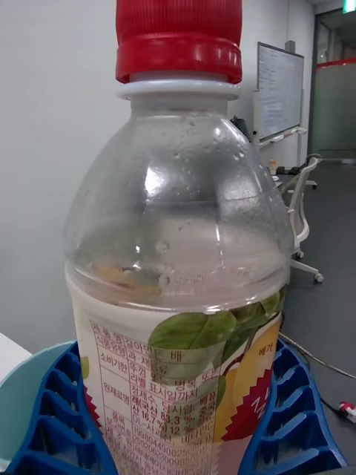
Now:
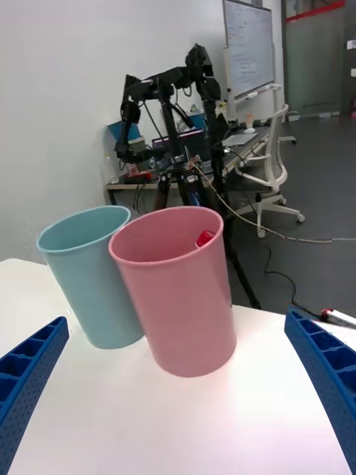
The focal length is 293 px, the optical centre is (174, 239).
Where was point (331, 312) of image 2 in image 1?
[352, 409]
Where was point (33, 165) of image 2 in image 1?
[38, 201]
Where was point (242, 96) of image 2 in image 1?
[268, 138]
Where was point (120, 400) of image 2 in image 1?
out of view
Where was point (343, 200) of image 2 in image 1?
out of view
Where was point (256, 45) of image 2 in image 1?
[286, 89]
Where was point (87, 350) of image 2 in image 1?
out of view
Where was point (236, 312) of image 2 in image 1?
out of view
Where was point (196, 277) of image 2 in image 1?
out of view
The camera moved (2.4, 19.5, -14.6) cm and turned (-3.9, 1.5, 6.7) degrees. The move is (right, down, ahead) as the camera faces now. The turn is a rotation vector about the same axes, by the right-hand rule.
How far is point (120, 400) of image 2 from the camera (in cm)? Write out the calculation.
Match in image 1: out of view, so can't triangulate
Depth ≈ 44.0 cm
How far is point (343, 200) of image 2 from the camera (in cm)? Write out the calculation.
Match in image 1: out of view, so can't triangulate
Depth ≈ 261.7 cm
